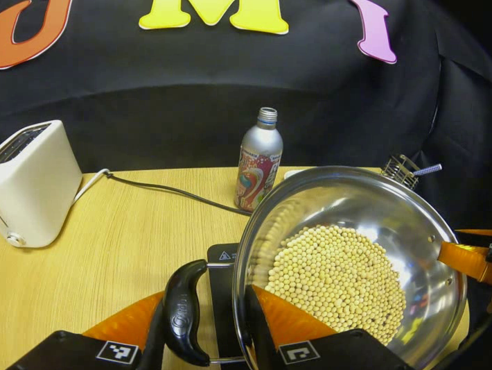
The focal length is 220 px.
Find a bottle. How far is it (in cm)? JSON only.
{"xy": [261, 143], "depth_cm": 26.9}
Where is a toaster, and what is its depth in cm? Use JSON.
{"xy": [24, 182], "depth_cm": 21.0}
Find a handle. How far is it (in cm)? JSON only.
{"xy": [181, 299], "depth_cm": 11.2}
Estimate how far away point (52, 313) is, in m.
0.191
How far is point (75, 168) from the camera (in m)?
0.371
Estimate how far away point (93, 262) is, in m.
0.267
